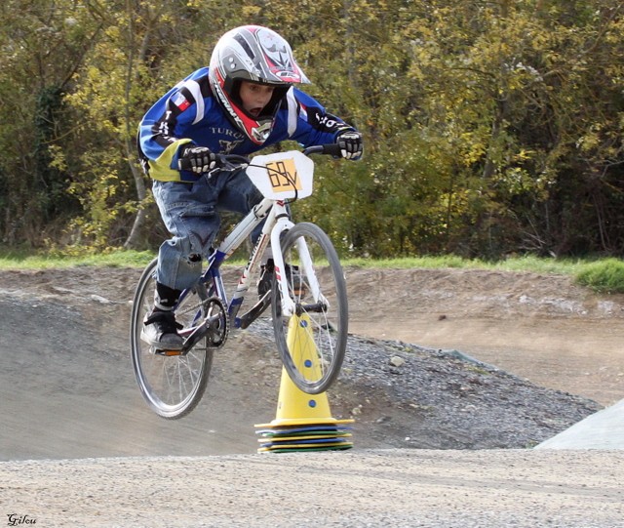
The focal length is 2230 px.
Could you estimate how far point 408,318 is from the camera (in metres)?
28.0

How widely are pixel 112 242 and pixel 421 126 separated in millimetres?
13784

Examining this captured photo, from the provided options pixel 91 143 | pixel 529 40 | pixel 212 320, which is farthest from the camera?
pixel 91 143

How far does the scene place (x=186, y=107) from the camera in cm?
1305

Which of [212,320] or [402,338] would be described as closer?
[212,320]

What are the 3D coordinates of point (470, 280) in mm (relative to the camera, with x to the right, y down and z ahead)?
(2071, 217, 29121)

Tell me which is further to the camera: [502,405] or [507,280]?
[507,280]

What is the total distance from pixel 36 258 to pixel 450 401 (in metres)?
21.9

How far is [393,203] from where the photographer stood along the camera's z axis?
3834 centimetres

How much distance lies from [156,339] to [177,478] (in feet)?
11.5

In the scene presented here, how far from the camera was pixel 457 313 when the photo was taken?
27.9 metres

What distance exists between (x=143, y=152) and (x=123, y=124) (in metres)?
28.9

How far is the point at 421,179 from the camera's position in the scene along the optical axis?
3895 cm

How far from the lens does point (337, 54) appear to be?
3950 cm

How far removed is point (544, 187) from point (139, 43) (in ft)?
27.7

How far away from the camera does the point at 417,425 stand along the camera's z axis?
18.6 m

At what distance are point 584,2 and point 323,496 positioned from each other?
31591 mm

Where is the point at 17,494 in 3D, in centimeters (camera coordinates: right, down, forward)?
(-126, 98, 952)

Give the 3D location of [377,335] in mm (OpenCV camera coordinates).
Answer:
(801, 866, 27118)

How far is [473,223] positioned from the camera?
42.2 metres

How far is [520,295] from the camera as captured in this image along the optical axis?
28.2 m

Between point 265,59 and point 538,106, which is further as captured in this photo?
point 538,106

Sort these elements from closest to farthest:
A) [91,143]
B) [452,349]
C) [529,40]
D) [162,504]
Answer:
[162,504]
[452,349]
[529,40]
[91,143]
